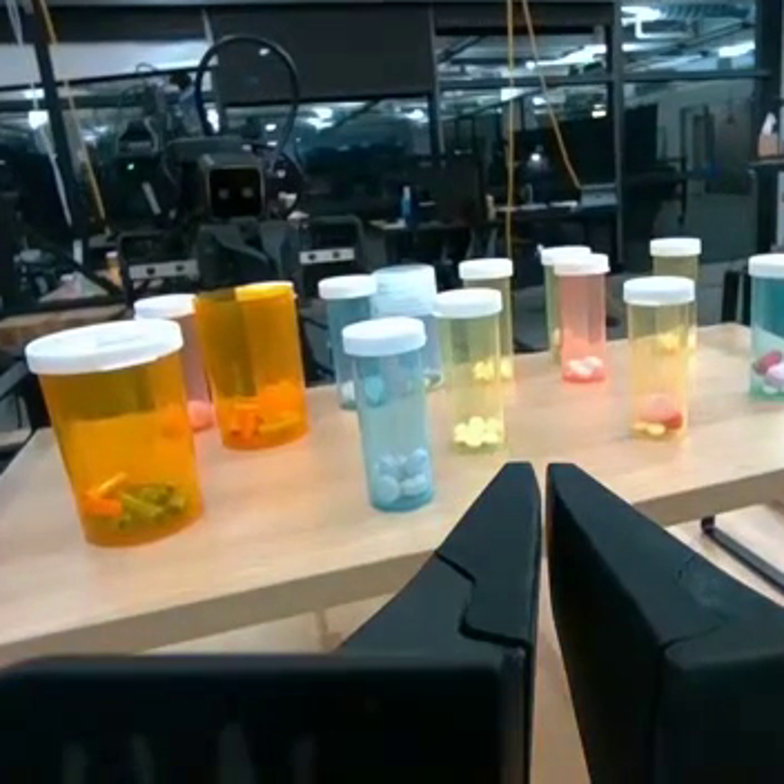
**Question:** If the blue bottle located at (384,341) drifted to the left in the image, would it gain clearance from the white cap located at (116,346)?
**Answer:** no

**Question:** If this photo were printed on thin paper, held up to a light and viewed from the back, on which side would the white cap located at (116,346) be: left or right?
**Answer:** right

